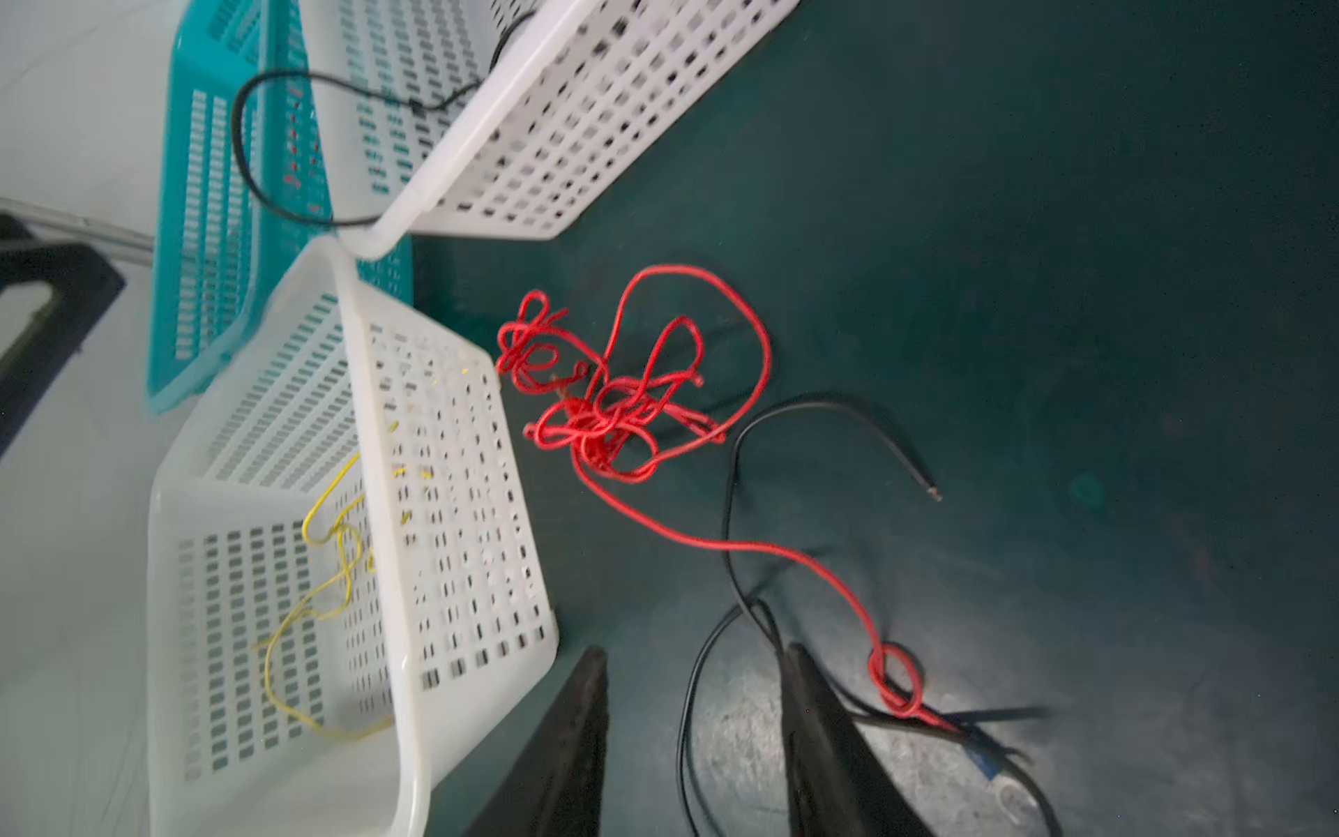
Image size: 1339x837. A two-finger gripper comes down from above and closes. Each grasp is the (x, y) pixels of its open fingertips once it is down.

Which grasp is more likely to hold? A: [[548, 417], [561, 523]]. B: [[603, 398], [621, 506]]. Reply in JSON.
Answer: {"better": "B", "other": "slips"}

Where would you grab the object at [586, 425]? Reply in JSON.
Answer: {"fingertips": [[612, 390], [627, 511]]}

